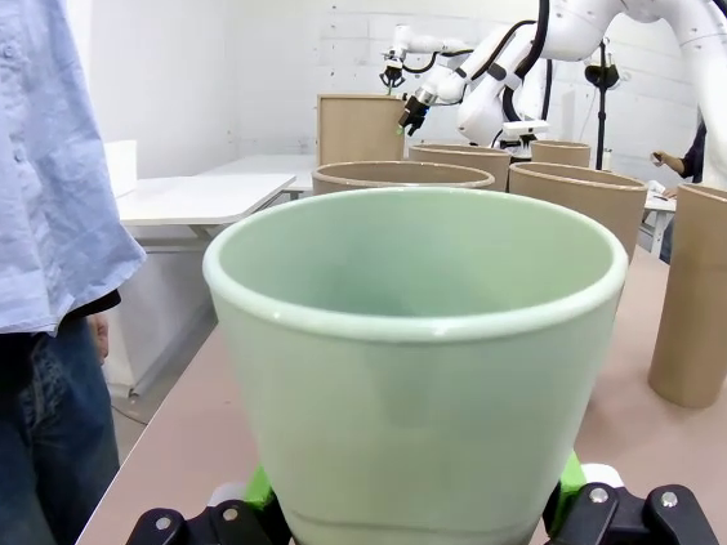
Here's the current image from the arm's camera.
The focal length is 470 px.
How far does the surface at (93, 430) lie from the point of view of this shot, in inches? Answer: 18.4 inches
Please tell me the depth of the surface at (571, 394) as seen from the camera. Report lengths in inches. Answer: 2.7 inches
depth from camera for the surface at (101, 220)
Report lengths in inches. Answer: 15.8 inches
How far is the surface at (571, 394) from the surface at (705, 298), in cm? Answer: 28.2 centimeters
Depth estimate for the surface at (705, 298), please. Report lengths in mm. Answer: 263 millimeters
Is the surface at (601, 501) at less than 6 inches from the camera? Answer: yes
